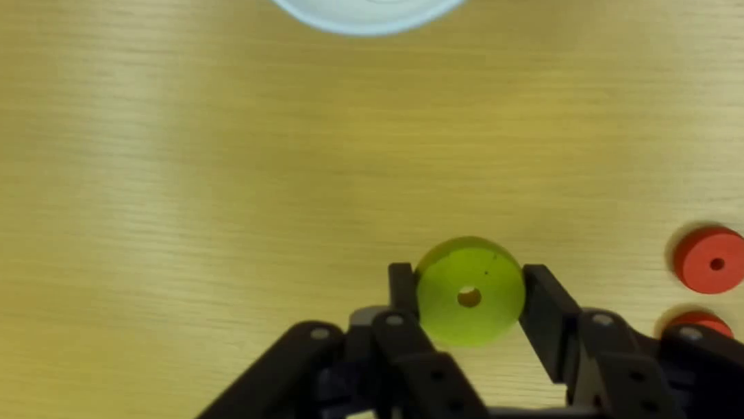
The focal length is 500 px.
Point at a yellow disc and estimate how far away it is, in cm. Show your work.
Position in the image: (446, 304)
Edge pixels: (464, 237), (476, 346)
Size in the image = √((476 − 464)² + (346 − 237)²) = 110 px
True size ≈ 3.6 cm
Depth = focal length × true size ÷ size in the image = 500 × 3.6 ÷ 110 = 16.4 cm
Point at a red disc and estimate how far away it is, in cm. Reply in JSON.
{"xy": [716, 261], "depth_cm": 27.2}
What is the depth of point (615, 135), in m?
0.257
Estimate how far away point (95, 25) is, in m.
0.256
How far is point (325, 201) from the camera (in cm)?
28.1
